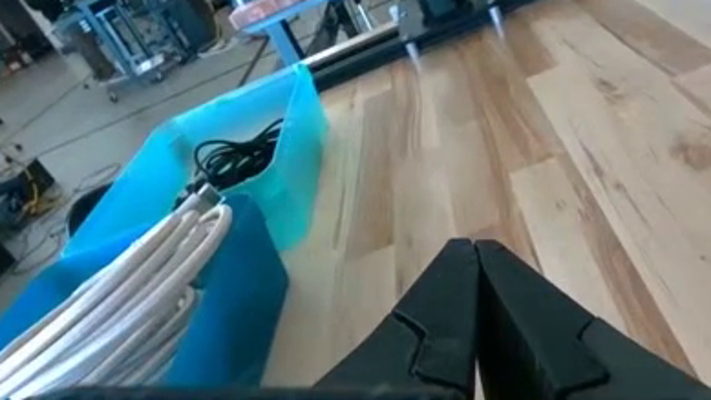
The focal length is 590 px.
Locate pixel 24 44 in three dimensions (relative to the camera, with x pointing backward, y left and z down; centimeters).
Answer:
(-496.5, 261.2, -124.4)

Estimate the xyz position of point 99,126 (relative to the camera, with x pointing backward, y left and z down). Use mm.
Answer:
(-5111, 2086, -609)

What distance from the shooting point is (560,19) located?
23.69 inches

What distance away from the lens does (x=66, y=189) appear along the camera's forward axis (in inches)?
167.72

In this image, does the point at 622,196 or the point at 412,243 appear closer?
the point at 622,196

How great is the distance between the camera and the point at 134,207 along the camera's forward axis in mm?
580

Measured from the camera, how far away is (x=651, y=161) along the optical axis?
0.347m

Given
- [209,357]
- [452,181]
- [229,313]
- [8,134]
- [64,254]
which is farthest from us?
[8,134]

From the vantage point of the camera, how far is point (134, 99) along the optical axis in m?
5.250

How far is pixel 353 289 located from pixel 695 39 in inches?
13.14

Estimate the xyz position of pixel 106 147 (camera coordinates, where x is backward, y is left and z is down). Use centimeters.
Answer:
(-462.1, 183.1, -40.1)

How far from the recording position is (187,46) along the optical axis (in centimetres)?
505.1

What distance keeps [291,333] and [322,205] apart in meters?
0.145

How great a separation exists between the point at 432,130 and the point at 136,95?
522.1 cm

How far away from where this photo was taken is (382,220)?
441 mm

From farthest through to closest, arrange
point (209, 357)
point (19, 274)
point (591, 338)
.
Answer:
point (19, 274)
point (209, 357)
point (591, 338)

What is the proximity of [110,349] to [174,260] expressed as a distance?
0.161ft

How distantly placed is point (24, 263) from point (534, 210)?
11.917ft

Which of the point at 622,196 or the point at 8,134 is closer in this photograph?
the point at 622,196

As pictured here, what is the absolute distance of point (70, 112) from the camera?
17.404ft

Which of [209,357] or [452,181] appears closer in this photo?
[209,357]

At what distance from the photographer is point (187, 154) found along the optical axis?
0.697m

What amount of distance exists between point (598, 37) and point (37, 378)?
494 millimetres
